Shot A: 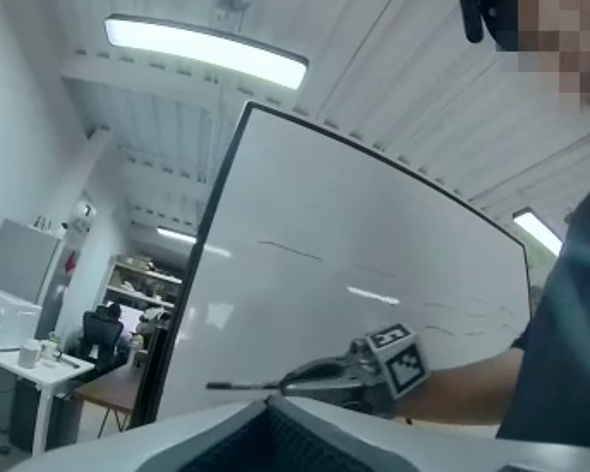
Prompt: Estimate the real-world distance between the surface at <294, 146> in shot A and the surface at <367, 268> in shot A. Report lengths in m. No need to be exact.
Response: 0.3

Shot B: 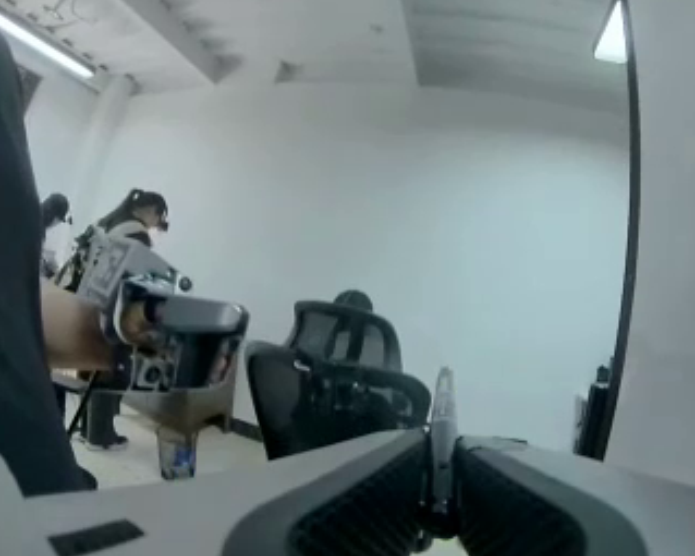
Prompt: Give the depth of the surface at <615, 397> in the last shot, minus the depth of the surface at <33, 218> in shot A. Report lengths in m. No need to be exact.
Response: -1.4

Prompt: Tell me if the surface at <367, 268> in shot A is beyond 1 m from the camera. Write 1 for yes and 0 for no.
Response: 0

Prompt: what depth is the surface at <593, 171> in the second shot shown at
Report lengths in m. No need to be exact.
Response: 1.6

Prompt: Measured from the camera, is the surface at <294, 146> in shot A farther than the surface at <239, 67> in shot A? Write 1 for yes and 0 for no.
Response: 0

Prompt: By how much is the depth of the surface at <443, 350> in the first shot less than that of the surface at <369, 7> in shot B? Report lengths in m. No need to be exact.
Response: 1.1

